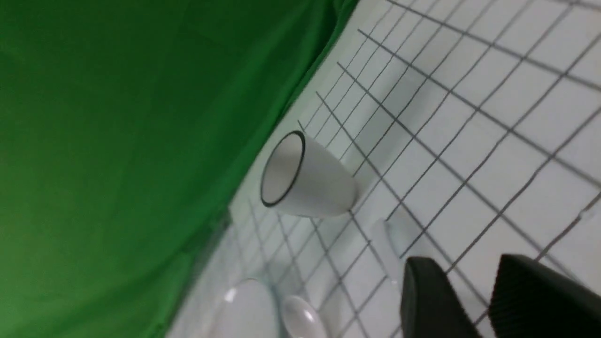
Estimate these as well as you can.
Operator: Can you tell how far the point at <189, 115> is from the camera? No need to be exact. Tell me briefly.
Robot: The estimated depth of the point at <189, 115> from the camera is 25 in.
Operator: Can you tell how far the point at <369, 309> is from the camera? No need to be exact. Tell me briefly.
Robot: The estimated depth of the point at <369, 309> from the camera is 14 in.
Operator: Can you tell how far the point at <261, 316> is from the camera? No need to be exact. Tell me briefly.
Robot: The estimated depth of the point at <261, 316> from the camera is 19 in.
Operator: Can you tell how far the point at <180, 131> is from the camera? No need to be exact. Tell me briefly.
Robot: The estimated depth of the point at <180, 131> from the camera is 26 in.
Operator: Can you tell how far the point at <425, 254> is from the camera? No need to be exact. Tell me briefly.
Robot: The estimated depth of the point at <425, 254> from the camera is 12 in.
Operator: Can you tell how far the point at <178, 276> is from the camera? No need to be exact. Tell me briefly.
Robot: The estimated depth of the point at <178, 276> from the camera is 29 in.
